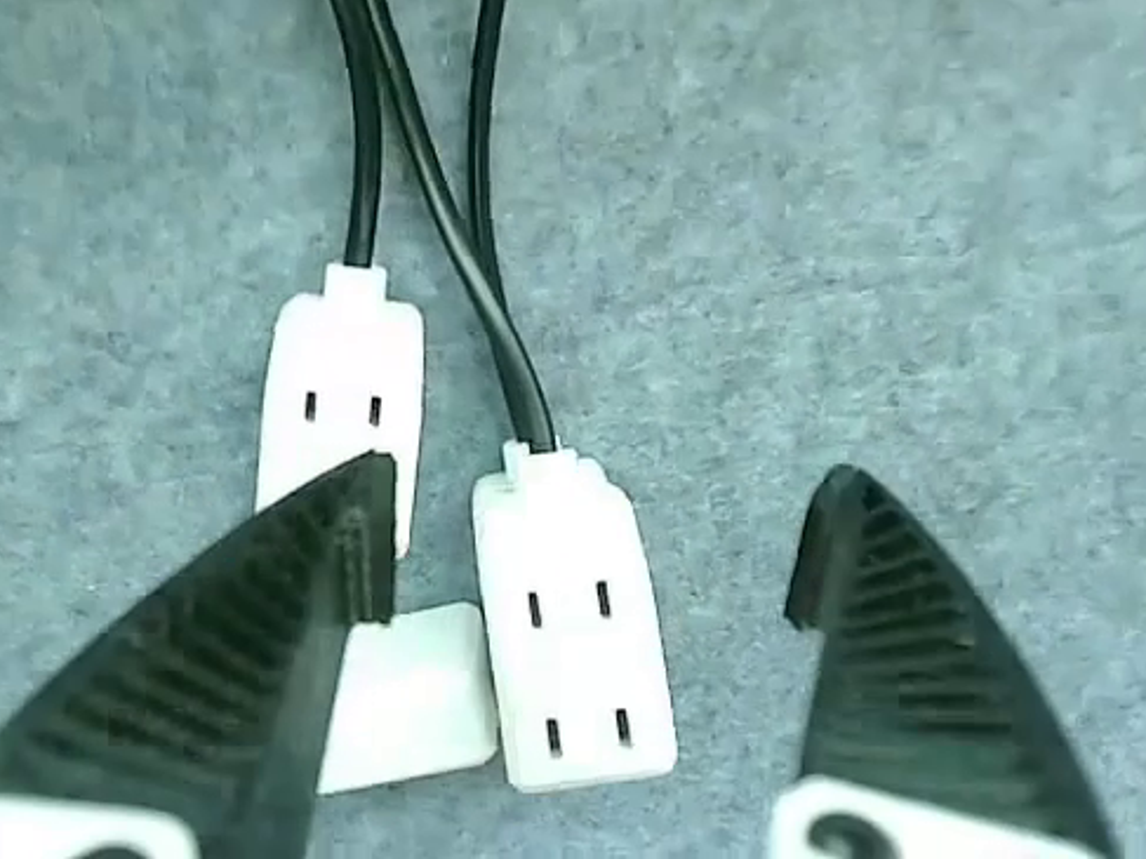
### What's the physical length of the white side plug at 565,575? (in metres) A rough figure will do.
0.06 metres.

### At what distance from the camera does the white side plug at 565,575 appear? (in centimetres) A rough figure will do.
20 centimetres.

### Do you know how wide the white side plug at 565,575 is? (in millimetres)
32 millimetres.

